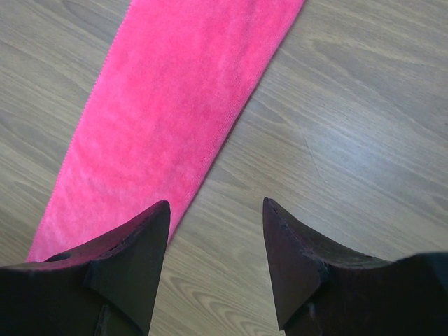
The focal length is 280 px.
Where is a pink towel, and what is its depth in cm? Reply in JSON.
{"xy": [185, 62], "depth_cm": 26.2}
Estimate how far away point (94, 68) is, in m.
0.287
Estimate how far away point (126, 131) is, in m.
0.287
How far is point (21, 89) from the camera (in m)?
0.311
